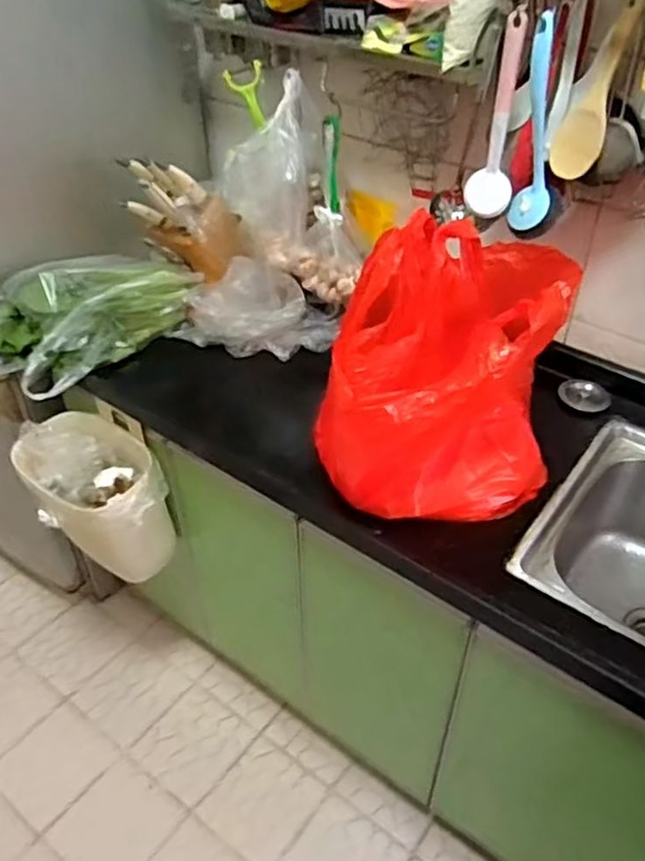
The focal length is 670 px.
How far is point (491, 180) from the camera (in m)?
0.918
